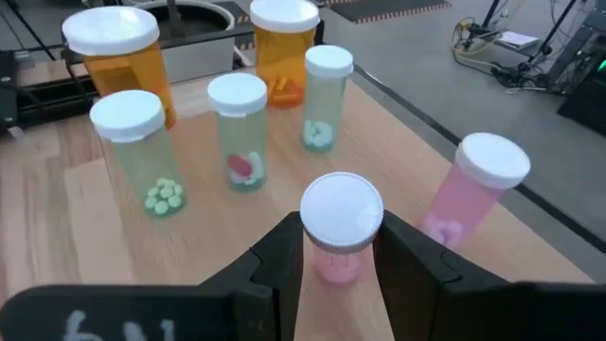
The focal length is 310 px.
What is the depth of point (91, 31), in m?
0.16
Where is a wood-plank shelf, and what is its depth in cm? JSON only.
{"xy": [57, 205], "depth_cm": 32.9}
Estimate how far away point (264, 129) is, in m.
0.16
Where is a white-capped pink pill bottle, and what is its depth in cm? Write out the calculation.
Location: (338, 232)
Edge pixels: (308, 237), (382, 214)
Apparent span = sqrt((382 - 308)^2 + (237 - 214)^2) = 77 px
Physical span ≈ 2.3 cm
Depth = focal length * physical span / apparent span = 310 * 2.3 / 77 = 9.3 cm
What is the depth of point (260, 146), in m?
0.16
